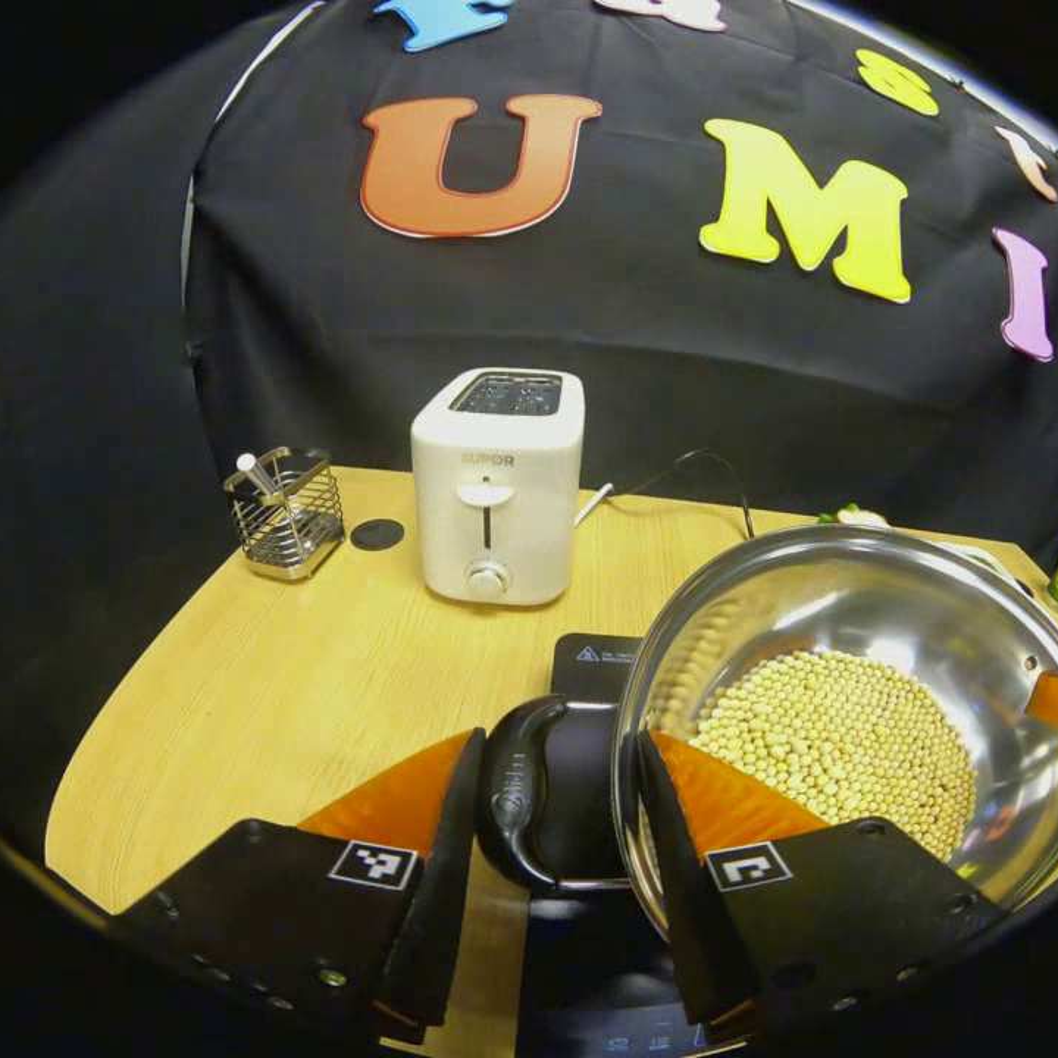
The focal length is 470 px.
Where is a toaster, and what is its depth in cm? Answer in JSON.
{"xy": [497, 431], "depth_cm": 28.9}
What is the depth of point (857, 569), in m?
0.213
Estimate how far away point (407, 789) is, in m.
0.094
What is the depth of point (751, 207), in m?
0.430
